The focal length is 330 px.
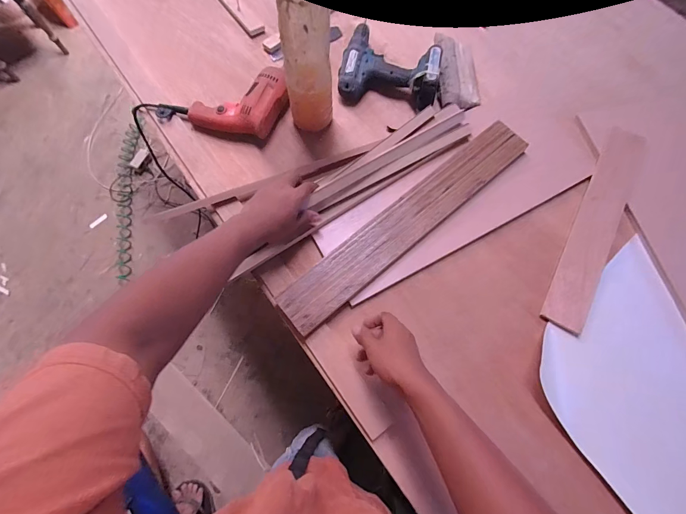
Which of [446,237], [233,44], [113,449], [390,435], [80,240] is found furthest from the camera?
[80,240]

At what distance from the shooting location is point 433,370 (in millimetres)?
549

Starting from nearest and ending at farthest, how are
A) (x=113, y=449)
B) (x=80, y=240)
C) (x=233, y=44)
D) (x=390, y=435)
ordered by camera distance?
(x=113, y=449), (x=390, y=435), (x=233, y=44), (x=80, y=240)

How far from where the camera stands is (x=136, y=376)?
26.2 centimetres

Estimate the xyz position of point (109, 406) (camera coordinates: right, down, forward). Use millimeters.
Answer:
(-158, 101, 225)

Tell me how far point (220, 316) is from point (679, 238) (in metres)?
1.562

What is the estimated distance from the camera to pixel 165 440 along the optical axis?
49.67 inches

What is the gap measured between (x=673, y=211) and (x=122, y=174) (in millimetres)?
2162

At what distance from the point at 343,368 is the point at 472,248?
0.321 meters

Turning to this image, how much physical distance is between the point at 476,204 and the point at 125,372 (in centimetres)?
60.2

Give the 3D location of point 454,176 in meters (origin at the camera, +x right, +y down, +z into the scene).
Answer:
(0.214, -0.154, 0.635)

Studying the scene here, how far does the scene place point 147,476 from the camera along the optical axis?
1.008 metres

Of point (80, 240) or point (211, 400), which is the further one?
point (80, 240)

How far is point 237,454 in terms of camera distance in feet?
4.137

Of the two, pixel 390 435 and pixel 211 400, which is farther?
pixel 211 400

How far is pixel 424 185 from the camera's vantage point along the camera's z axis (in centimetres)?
62.8

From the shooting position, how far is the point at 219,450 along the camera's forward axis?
4.158 ft

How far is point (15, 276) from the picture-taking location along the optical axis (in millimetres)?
1524

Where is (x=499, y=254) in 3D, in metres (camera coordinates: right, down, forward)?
(0.293, -0.004, 0.618)

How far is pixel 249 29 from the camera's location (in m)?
0.794

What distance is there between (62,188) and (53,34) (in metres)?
1.022

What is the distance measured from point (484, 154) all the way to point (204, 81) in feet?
2.106

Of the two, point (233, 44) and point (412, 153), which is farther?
point (233, 44)
